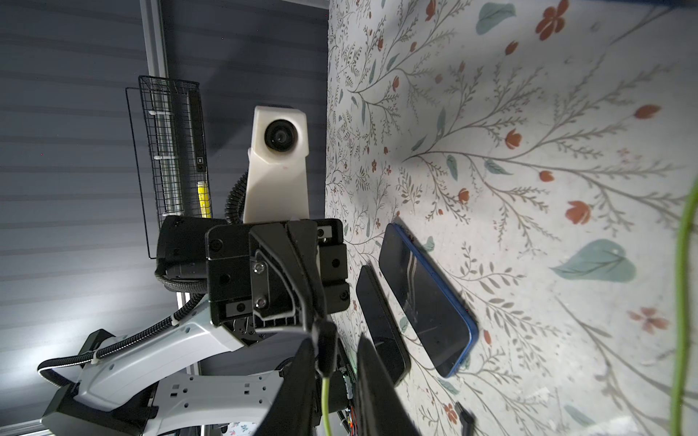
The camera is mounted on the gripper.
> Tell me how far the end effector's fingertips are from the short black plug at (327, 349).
It measures 0.8 centimetres.
